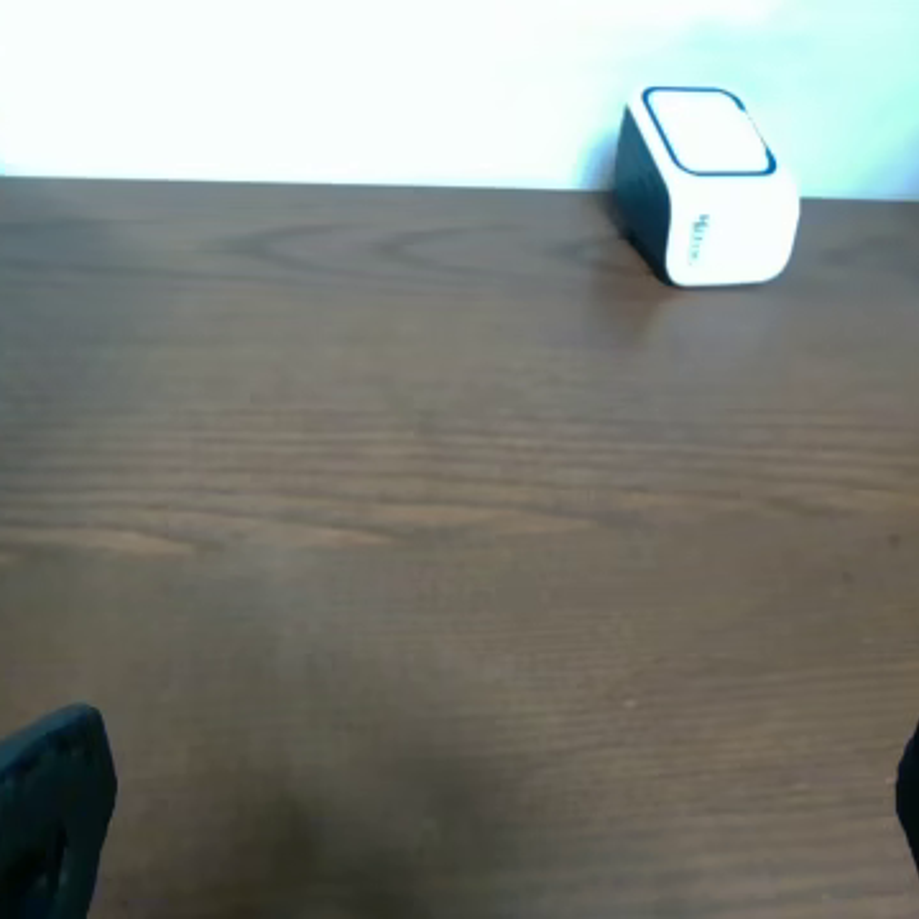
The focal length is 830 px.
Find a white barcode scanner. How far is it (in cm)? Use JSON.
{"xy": [708, 200], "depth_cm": 48.1}
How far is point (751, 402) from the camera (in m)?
0.43
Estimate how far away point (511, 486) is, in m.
0.36
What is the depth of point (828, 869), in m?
0.24
